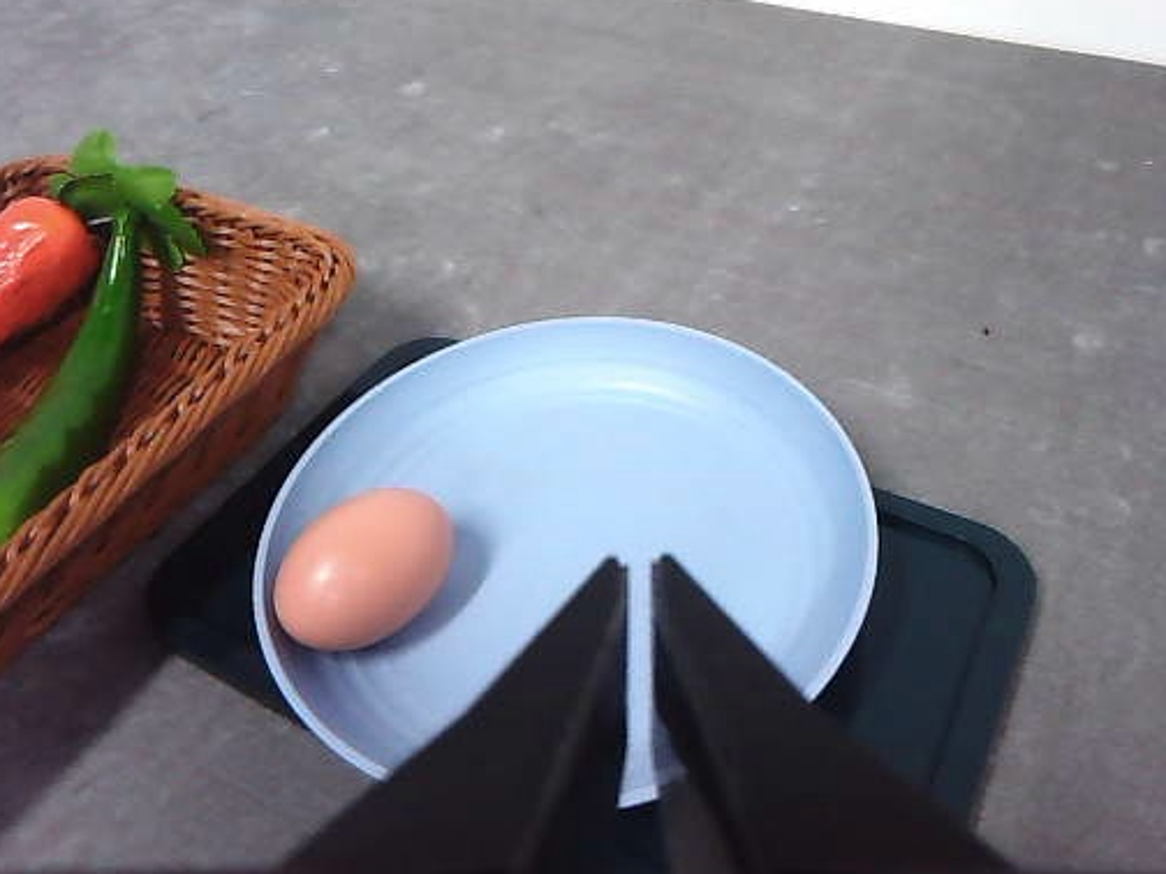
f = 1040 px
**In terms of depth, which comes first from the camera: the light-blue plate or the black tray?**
The black tray is nearer the lens.

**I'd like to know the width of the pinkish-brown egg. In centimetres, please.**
My estimate is 5.7 centimetres.

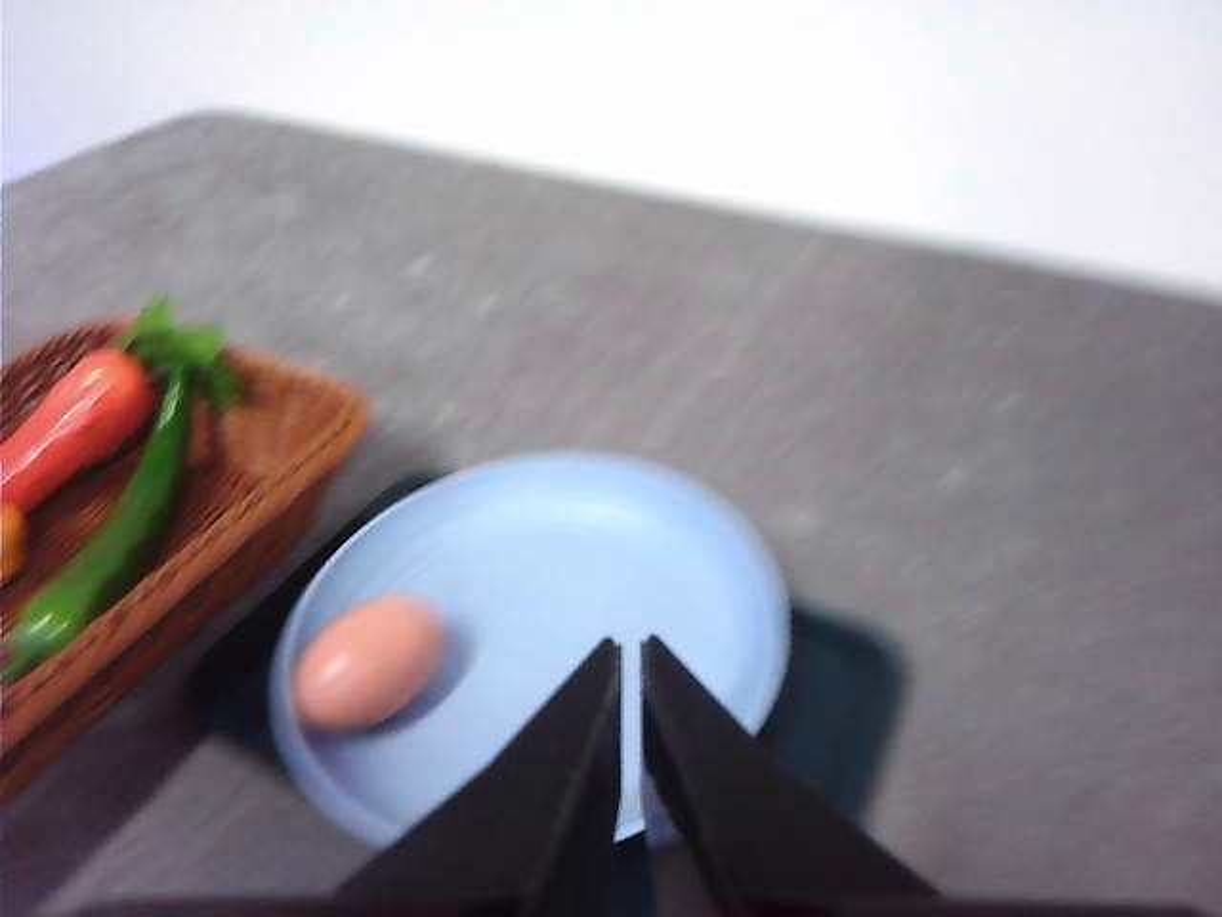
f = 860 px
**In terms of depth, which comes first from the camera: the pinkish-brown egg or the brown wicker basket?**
The pinkish-brown egg is nearer the lens.

